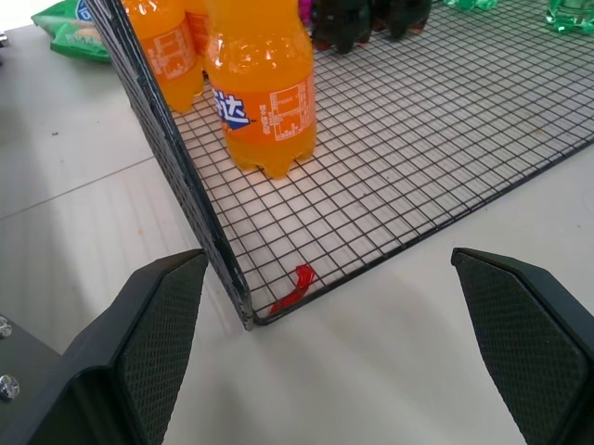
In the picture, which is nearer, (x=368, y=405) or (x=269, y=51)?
(x=368, y=405)

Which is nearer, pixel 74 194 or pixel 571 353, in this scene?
pixel 571 353

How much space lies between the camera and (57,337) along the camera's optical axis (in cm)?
18.3

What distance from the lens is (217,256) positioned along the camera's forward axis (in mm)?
130

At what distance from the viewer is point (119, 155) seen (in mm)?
276

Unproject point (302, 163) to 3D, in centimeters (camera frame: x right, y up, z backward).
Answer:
(0.3, 4.3, -26.1)

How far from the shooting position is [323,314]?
184 mm

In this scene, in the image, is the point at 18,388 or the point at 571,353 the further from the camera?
the point at 18,388

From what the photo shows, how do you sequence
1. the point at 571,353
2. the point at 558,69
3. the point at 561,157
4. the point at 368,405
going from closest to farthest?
1. the point at 571,353
2. the point at 368,405
3. the point at 561,157
4. the point at 558,69

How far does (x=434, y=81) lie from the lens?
12.33 inches

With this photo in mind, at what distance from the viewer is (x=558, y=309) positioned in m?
0.067

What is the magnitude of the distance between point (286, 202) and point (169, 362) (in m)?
0.169

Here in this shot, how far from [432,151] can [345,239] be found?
9.9 centimetres

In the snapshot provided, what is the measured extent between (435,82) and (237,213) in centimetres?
20.9

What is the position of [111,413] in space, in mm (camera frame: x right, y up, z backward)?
(-31, -32, -60)

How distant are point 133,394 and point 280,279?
14.0 centimetres

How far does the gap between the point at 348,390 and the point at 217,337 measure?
0.067 meters

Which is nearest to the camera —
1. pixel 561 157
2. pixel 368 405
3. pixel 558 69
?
pixel 368 405

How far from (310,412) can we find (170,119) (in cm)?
12.7

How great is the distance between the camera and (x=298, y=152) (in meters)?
0.242

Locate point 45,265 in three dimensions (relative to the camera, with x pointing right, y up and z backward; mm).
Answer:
(-149, -25, -213)

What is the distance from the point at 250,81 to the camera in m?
0.196

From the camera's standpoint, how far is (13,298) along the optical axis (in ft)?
0.651
